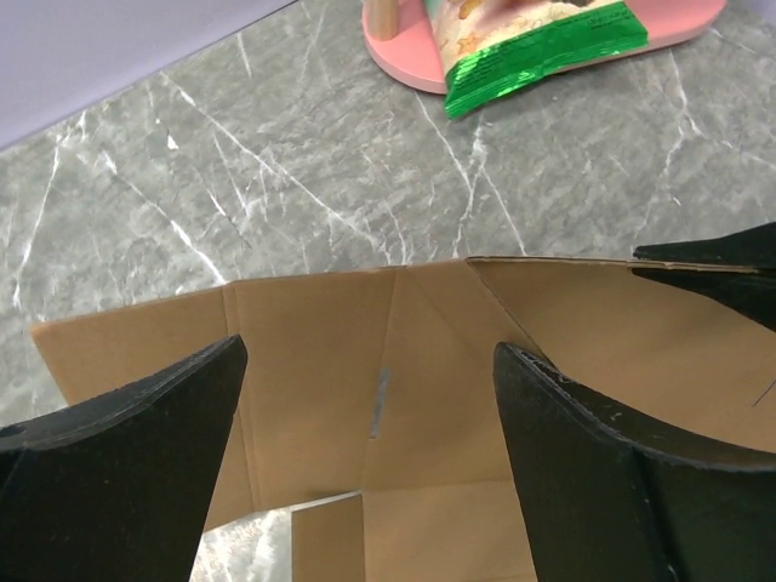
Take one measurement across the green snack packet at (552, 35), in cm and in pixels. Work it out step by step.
Real size ≈ 16.5 cm
Edges: (441, 58), (636, 19)
Size in pixels = sqrt((636 - 441)^2 + (58 - 19)^2) = 199 px
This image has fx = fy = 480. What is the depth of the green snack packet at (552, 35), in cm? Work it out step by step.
Distance = focal length * real size / size in pixels = 480 * 16.5 / 199 = 39.8 cm
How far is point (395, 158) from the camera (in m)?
0.45
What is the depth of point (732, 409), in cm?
26.9
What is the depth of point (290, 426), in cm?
24.1
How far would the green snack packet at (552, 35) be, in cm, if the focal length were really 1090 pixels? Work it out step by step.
Distance = focal length * real size / size in pixels = 1090 * 16.5 / 199 = 90.4 cm
